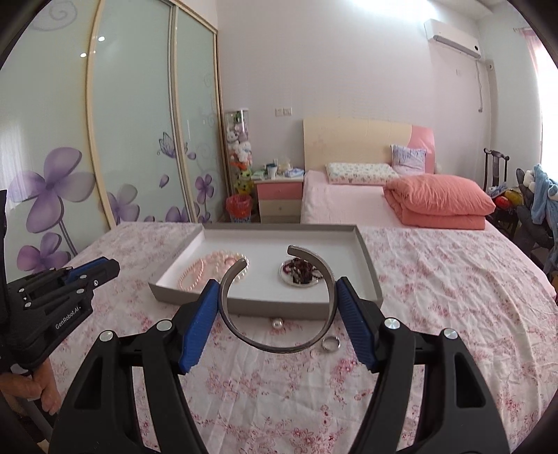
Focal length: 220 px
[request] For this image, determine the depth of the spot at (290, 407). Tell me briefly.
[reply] The depth is 0.15 meters.
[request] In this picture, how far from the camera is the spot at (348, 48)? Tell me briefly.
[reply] Its depth is about 1.60 meters.
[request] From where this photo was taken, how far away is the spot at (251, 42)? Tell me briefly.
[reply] Somewhere near 1.70 meters.
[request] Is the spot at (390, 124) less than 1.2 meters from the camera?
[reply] no
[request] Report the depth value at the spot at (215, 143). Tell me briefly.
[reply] I'd say 2.06 meters.
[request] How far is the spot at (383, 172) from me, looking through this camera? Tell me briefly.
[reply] Close to 1.74 meters.
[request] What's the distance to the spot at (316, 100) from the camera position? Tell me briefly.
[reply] Its depth is about 1.94 meters.
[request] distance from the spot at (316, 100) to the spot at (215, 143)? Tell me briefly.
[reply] I get 1.16 meters.
